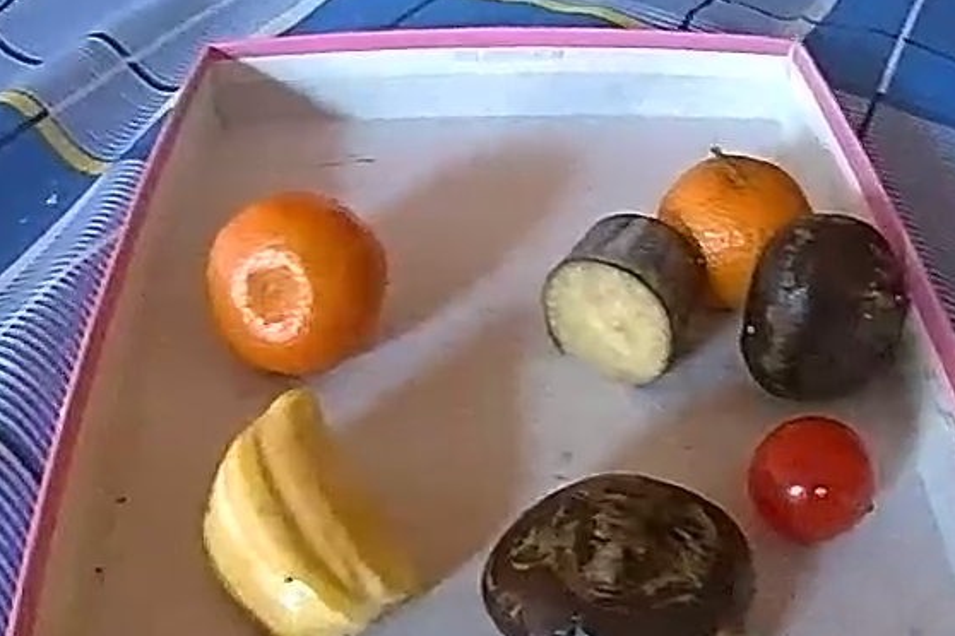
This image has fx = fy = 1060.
Query: If we want the dark wrinkled fruit located at 620,592 and the red tomato located at 812,477 less likely to touch, which way should the dark wrinkled fruit located at 620,592 be nudged sideways in the picture, right or left?
Result: Left.
Query: With the camera turned upside down around its lens axis, which side of the large orange located at 298,281 would the dark wrinkled fruit located at 620,592 be on, right or left?
Result: Left.
Query: If the large orange located at 298,281 were turned to face away from the red tomato located at 812,477, which way would it face in the image, left or right?
Result: Left.
